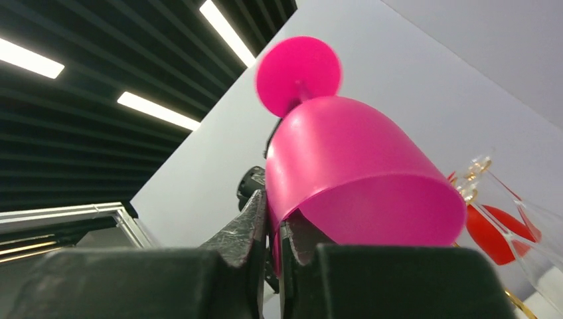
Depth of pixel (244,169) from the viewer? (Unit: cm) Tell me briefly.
Its depth is about 85.5 cm.
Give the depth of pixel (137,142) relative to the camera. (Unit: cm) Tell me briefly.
It's 274.7 cm away.
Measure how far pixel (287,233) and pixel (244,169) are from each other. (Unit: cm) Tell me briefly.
About 77.5 cm.
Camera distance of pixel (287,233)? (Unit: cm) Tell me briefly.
Depth: 8.8 cm.
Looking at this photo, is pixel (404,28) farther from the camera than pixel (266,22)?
No
